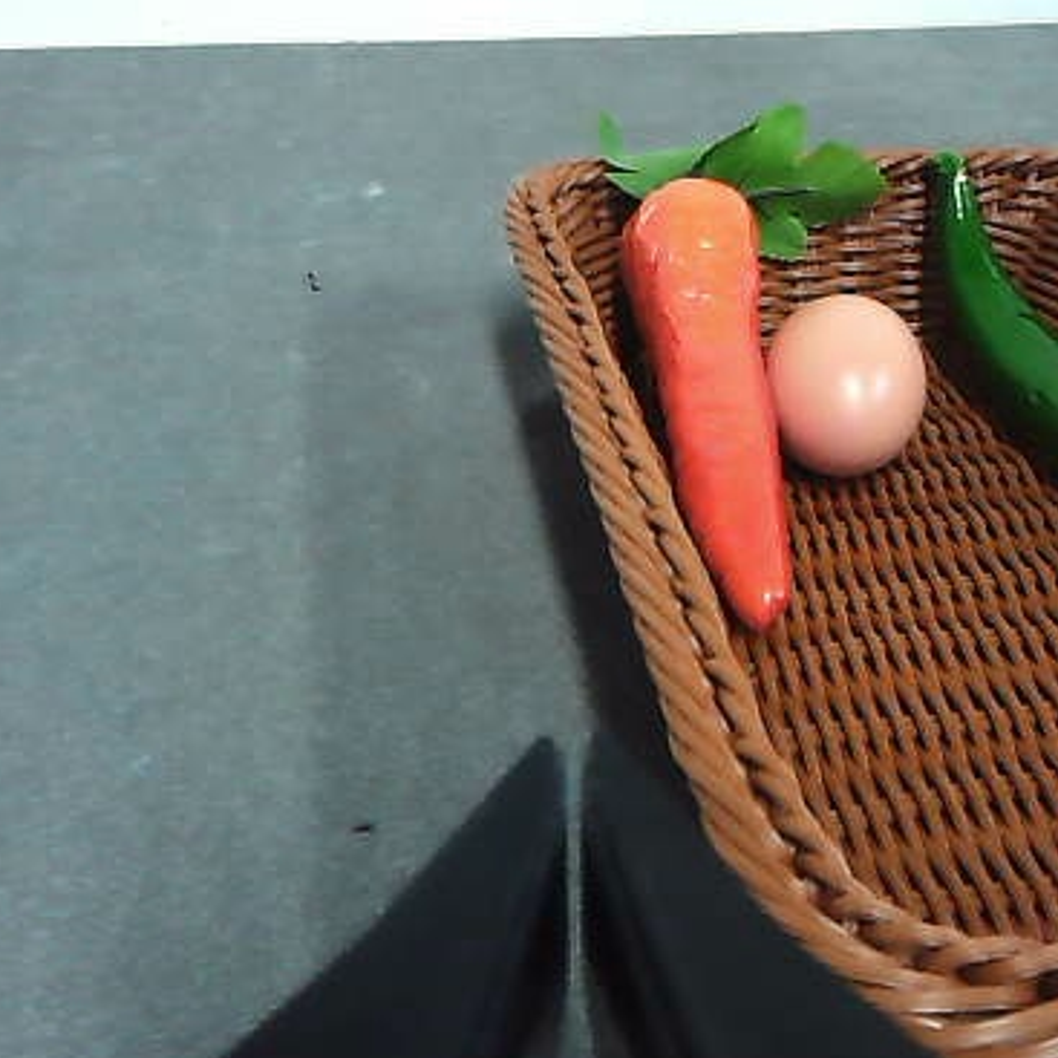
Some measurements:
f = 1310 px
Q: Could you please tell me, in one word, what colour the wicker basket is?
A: Brown
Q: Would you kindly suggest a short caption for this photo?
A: Carrot, egg and green pepper in a basket
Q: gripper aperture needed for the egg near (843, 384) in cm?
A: 4.2
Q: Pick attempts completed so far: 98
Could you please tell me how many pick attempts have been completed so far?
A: So far, 98 pick attempts have been completed.
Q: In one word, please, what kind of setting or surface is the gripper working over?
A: Tabletop
